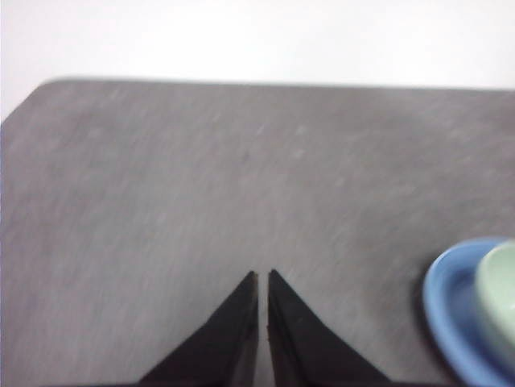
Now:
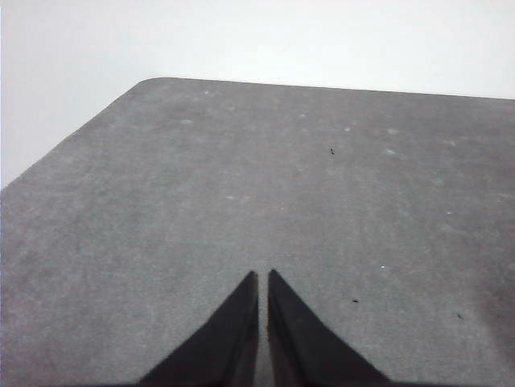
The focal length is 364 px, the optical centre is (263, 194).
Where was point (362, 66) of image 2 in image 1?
[271, 62]
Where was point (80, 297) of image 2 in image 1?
out of view
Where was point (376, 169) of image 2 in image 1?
[285, 174]
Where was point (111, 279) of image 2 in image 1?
[29, 325]
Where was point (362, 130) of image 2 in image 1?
[273, 131]
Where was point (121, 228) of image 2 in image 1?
[33, 267]
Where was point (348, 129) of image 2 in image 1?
[259, 131]
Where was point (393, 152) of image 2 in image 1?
[301, 154]
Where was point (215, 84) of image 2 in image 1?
[124, 84]
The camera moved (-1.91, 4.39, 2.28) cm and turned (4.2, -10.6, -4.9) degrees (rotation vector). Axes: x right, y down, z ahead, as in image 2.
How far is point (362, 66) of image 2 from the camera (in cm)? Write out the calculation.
Match in image 1: (271, 62)
Lens distortion: small
With the camera's turn undone = (271, 62) rotated by (-4.2, 10.6, 4.9) degrees = (349, 93)
Disparity in y = 93 - 66 = 27 px
Pixels from centre = 93 - 194 = -101 px
Depth = (focal length × move down - pixels from centre × move ahead) / disparity = (364 × 4.39 - (-101) × 2.28) / 27 = (1597.96 - (-230.28)) / 27 = 1828.24 / 27 = 67.7 cm
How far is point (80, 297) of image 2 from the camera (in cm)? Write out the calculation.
Match in image 1: out of view, so can't triangulate
Estimated depth ≈ 26.1 cm
